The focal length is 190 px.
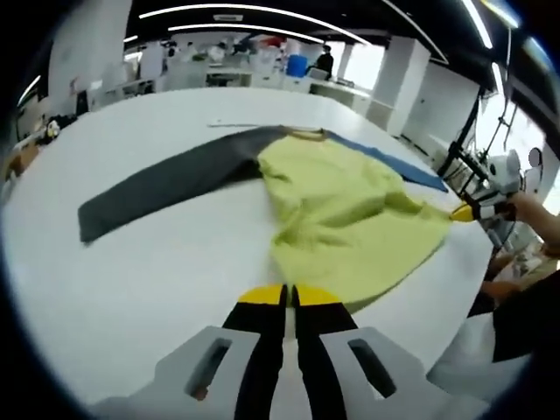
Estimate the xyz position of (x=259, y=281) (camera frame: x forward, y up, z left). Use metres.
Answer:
(0.166, -0.071, 0.027)

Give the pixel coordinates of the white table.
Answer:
(131, 280)

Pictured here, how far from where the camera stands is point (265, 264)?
18.0 cm

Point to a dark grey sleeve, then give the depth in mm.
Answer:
(166,179), 232 mm

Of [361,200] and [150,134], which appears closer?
[361,200]

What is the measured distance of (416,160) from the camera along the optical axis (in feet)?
1.83

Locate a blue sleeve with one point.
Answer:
(386, 159)

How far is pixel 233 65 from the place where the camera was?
2.82 m

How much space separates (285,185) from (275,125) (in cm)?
26.7

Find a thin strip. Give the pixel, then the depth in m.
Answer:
(234, 125), 0.416 m

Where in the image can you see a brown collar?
(306,133)

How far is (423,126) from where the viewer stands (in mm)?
3402

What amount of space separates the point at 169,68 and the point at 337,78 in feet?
13.51

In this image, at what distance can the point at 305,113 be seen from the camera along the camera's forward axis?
0.61m

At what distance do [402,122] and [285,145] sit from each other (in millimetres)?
4589

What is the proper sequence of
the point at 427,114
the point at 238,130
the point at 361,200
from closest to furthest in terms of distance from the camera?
the point at 361,200 → the point at 238,130 → the point at 427,114

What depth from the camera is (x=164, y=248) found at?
6.44 inches

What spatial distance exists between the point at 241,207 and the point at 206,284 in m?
0.11

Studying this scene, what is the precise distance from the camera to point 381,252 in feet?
0.68

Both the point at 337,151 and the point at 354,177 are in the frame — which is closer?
the point at 354,177

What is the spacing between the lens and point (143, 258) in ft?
0.48

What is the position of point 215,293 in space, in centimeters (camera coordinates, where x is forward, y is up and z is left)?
(14.7, -7.8, 6.5)
